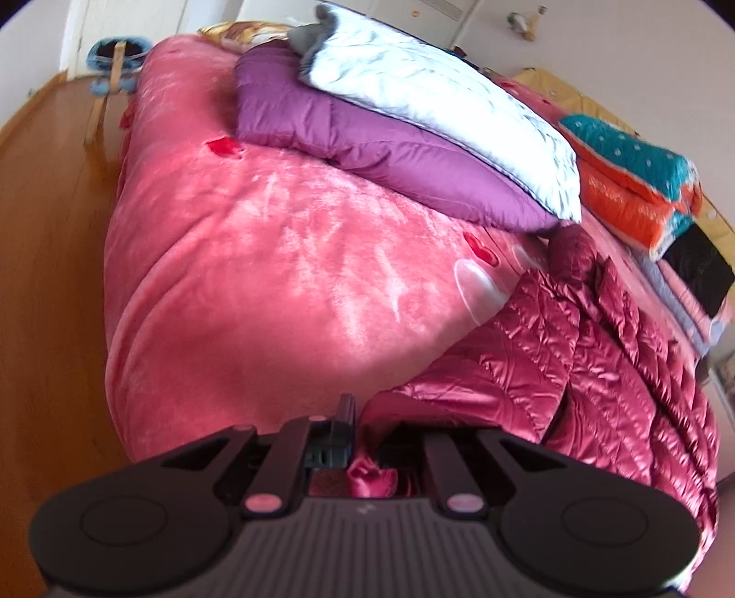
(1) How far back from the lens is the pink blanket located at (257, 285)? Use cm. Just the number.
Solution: 18.6
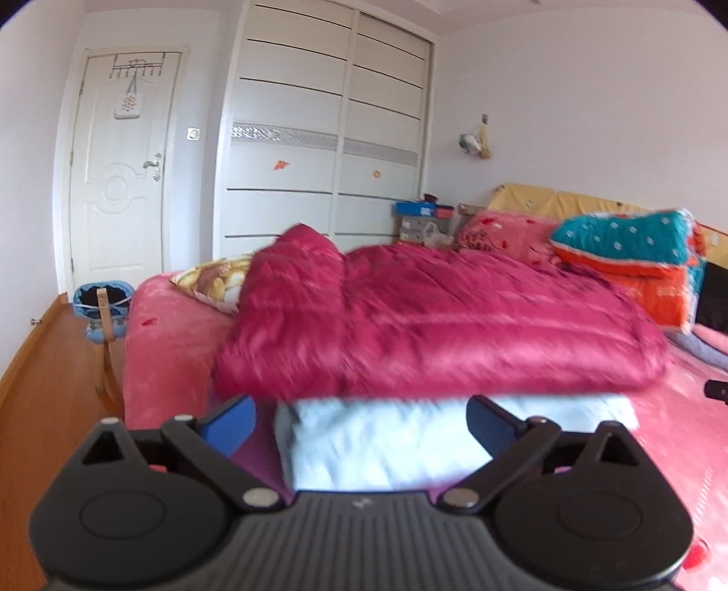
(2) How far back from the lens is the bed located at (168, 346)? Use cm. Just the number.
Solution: 49.6
